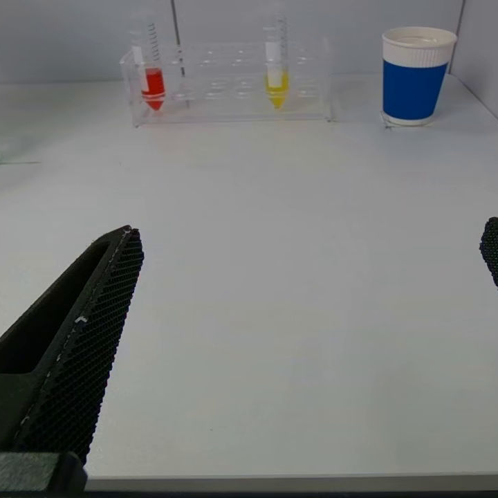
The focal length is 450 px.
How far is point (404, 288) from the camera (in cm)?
30.5
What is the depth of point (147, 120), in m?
0.542
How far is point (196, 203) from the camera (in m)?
0.395
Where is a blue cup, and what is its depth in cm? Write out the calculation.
Position in the image: (416, 47)
Endpoints: (383, 76), (444, 76)
Apparent span = 444 - 383 = 61 px
Actual span ≈ 6.4 cm
Distance = focal length * actual span / apparent span = 450 * 6.4 / 61 = 47.2 cm
